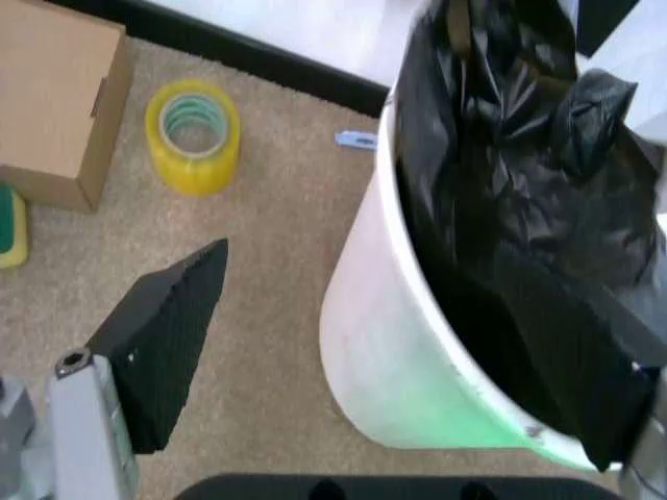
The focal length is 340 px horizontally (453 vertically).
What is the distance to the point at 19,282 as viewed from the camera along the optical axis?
0.364m

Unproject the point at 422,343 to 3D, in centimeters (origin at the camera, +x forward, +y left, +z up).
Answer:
(22.5, -6.0, -4.5)

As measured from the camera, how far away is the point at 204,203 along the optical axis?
0.468 m

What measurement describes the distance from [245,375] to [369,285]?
0.206 metres

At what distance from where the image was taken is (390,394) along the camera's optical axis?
291 millimetres

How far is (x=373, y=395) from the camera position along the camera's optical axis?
32.0 cm

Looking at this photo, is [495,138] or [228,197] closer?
[495,138]

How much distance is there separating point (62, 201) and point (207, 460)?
0.284 metres

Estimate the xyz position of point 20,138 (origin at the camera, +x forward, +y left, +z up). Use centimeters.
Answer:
(36.4, 34.0, 9.4)

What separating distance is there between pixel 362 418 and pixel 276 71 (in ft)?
1.415

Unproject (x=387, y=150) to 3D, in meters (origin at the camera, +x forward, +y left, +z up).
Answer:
(0.232, -0.038, 0.052)

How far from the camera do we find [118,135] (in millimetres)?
462

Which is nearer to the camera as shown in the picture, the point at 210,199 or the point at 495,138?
the point at 495,138

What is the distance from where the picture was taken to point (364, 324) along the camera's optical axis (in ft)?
0.956

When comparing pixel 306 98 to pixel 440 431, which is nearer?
pixel 440 431

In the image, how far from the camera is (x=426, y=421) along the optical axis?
0.274 metres

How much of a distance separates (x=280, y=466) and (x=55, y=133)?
379 millimetres

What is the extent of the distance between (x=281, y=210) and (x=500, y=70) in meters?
0.343

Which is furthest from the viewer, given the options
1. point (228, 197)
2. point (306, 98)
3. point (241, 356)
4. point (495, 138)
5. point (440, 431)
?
point (306, 98)

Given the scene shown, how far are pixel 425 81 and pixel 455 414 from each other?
6.79 inches

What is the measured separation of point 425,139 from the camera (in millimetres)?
217

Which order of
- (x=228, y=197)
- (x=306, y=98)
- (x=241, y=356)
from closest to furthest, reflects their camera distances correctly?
(x=241, y=356) → (x=228, y=197) → (x=306, y=98)

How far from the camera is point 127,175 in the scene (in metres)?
0.447
